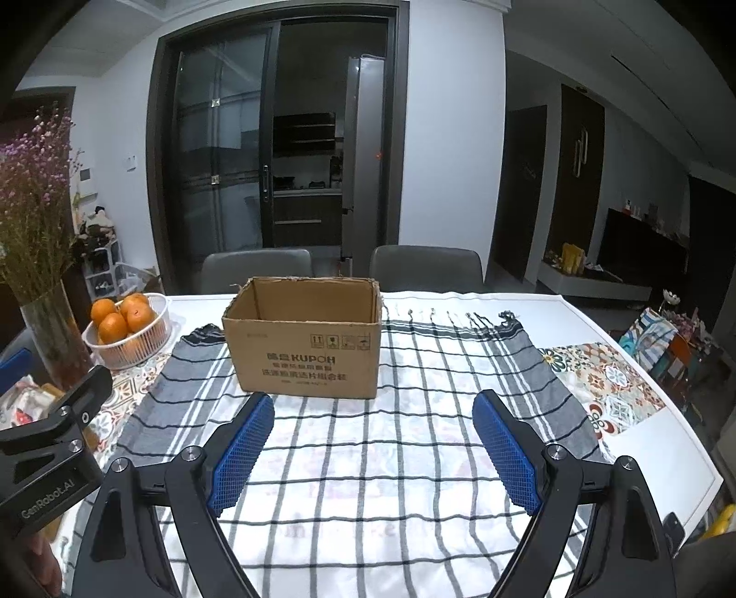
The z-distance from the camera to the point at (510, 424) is 85mm.
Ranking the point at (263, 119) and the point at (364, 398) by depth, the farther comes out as the point at (263, 119).
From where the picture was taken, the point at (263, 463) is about 328mm away.
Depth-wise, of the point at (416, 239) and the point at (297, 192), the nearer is the point at (416, 239).
